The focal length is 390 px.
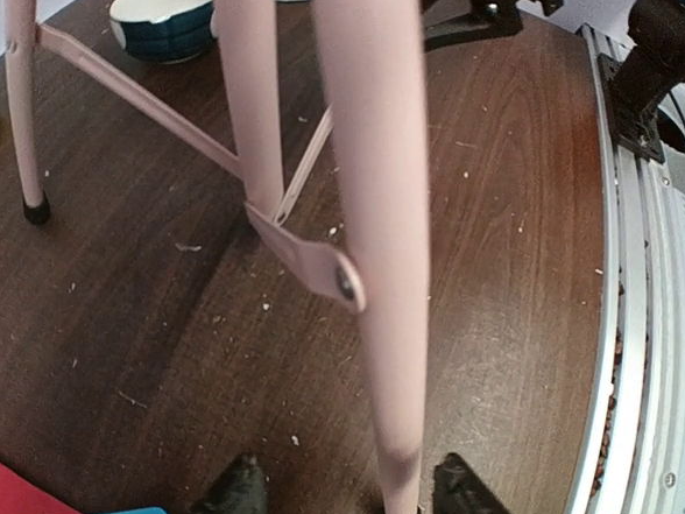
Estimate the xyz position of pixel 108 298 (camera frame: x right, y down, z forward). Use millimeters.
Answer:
(-137, 23, 201)

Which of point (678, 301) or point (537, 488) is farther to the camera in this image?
point (678, 301)

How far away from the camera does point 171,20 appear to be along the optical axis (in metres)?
0.249

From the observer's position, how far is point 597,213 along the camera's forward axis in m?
0.266

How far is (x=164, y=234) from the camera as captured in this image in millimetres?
225

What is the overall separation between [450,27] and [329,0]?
0.173m

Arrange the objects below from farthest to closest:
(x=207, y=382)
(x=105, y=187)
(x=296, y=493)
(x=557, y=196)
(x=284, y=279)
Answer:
(x=557, y=196)
(x=105, y=187)
(x=284, y=279)
(x=207, y=382)
(x=296, y=493)

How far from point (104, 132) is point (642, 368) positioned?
1.428ft

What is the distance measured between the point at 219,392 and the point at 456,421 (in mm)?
123

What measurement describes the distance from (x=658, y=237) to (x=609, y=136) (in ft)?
0.386

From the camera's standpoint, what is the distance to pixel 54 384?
17.3 cm

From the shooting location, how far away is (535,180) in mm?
274

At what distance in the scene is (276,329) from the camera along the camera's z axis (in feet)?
0.665

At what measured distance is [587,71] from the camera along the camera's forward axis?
1.252ft

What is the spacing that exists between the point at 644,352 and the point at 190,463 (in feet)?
0.954

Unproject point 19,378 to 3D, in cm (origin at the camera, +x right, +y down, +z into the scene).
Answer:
(-19.2, 7.0, 17.1)

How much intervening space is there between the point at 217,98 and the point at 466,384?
273 mm

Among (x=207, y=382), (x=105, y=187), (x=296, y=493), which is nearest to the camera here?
(x=296, y=493)

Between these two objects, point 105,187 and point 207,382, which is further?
point 105,187

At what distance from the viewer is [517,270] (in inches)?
9.17

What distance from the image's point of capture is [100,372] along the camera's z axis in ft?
0.592

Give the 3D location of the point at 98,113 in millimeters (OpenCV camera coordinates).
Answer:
(-208, -124, 276)

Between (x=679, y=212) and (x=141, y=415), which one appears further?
(x=679, y=212)
